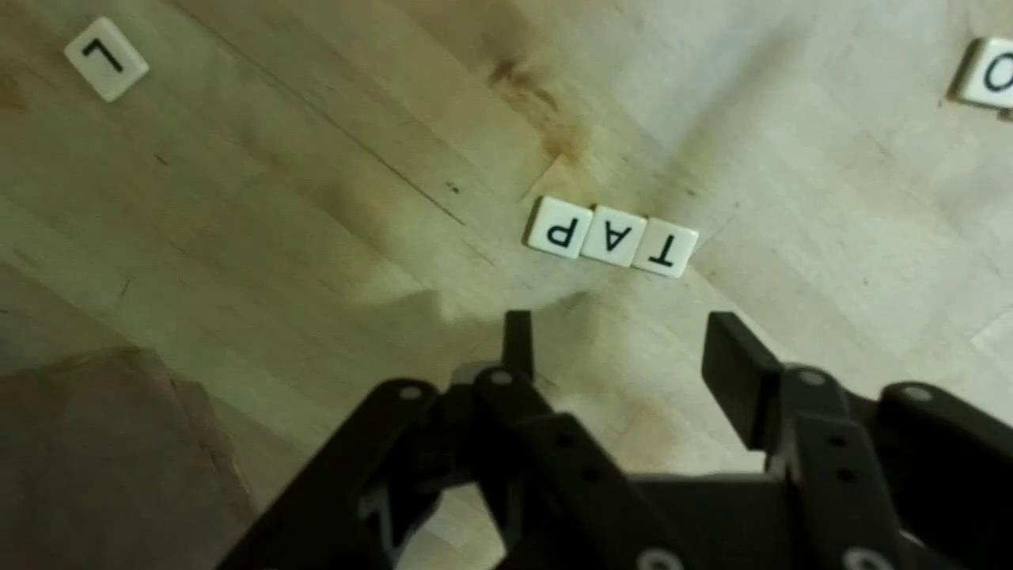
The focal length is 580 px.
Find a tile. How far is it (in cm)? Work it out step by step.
Pixel: (100, 52)
Edge pixels: (85, 78), (128, 40)
Size in the image = √((128 - 85)² + (78 - 40)²) = 57 px
Physical size ≈ 1.9 cm
Distance from the camera = focal length · physical size / size in the image = 580 · 1.9 / 57 = 19.3 cm
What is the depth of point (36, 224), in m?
0.210
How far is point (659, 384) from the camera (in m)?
0.230
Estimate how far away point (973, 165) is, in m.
0.196
